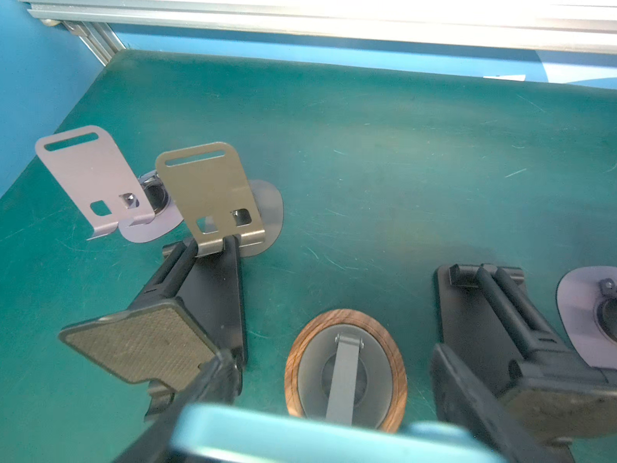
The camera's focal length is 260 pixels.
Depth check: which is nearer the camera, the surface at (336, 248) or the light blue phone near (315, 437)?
It looks like the light blue phone near (315, 437) is nearer.
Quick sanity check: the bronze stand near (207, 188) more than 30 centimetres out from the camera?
no
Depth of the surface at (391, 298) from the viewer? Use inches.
8.8 inches from the camera.
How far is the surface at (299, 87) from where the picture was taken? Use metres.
That's 0.335 metres.
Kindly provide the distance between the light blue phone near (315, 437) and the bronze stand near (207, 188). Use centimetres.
Roughly 17.5 centimetres.
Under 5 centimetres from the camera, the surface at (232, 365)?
no
